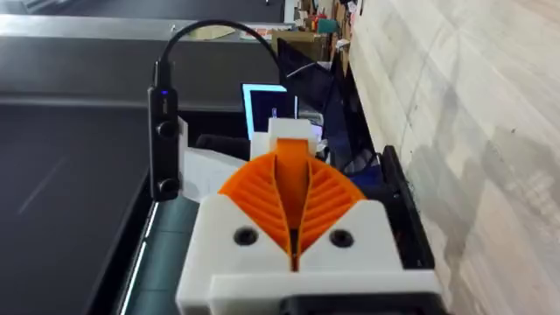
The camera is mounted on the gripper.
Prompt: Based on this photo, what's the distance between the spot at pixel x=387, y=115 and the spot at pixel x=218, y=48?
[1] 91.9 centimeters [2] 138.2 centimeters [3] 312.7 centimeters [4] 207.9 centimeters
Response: 3

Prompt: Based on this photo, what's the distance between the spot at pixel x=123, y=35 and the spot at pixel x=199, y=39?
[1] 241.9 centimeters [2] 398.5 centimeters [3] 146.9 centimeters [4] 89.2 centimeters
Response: 4

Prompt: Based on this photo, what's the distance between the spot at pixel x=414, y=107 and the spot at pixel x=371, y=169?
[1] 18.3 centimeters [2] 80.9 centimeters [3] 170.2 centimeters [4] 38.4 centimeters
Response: 1

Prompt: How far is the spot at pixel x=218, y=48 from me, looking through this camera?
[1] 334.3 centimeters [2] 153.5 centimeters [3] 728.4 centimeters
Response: 1

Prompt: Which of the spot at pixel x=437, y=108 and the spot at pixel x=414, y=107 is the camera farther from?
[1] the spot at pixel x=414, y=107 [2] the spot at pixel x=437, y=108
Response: 1

